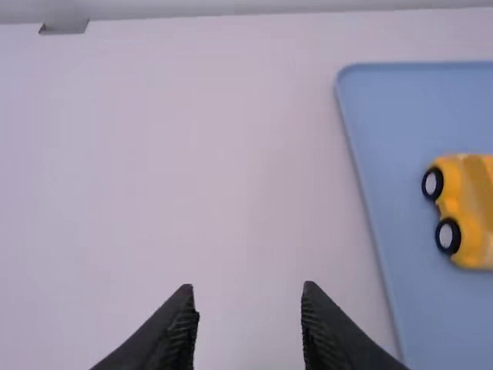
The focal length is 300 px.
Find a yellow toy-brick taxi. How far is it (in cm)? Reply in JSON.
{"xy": [457, 181], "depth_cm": 24.4}
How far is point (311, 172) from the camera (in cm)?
29.1
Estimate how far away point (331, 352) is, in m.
0.064
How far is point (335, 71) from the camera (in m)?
0.370
